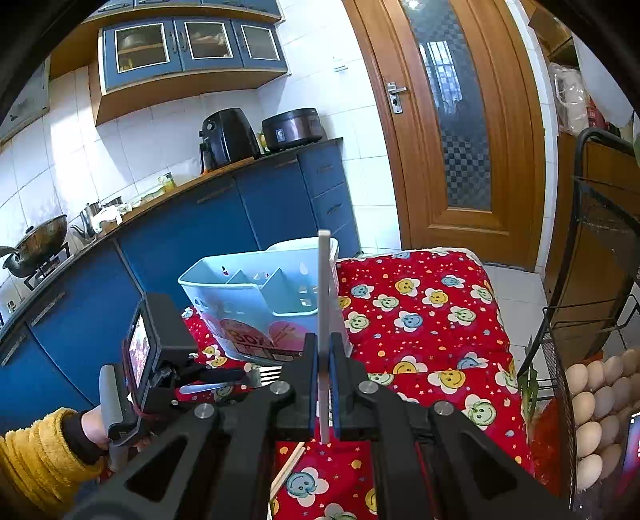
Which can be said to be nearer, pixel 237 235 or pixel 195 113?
pixel 237 235

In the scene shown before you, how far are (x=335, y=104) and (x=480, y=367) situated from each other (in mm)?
1445

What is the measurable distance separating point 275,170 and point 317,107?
65.5cm

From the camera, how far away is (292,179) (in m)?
1.038

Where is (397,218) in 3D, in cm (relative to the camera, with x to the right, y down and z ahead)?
(46.2, -35.9, 140.5)

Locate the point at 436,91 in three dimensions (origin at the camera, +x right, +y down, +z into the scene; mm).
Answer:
(564, -914, 842)

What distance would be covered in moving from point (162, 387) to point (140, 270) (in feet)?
1.951

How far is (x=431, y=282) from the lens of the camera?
35.6 centimetres

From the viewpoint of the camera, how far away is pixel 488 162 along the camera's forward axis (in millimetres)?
915

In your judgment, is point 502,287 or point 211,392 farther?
point 502,287

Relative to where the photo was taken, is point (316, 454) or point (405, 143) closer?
point (316, 454)

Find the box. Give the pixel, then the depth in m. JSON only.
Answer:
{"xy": [256, 296], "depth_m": 0.223}

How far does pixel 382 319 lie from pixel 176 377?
0.877 feet

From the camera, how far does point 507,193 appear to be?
931 mm

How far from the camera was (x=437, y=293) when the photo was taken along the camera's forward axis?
0.335 m

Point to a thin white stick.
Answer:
(323, 304)

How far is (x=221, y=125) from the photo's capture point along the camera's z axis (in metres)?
0.858

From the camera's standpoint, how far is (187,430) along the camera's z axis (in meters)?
0.052

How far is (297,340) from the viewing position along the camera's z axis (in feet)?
0.811
